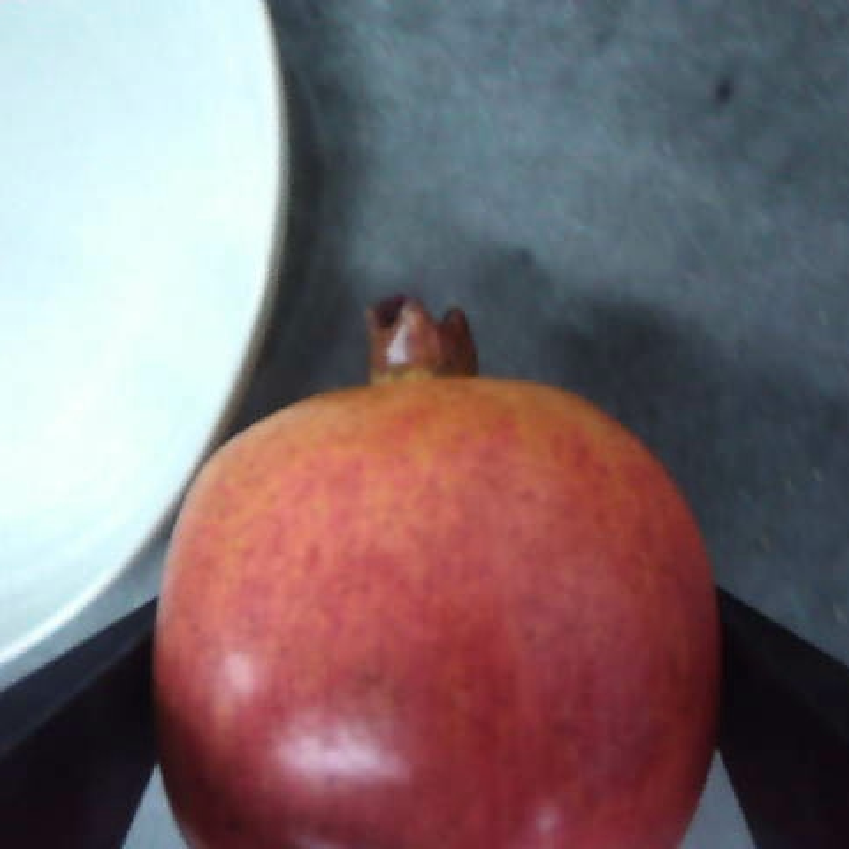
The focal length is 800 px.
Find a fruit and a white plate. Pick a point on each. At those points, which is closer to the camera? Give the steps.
Fruit: pixel (435, 627), depth ~ 7.7 cm
White plate: pixel (71, 158), depth ~ 17.2 cm
Comparison: 7.7 < 17.2
Closer to the camera: fruit
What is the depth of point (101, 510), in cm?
16.3
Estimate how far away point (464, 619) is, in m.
0.08
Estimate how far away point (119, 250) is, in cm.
16.9
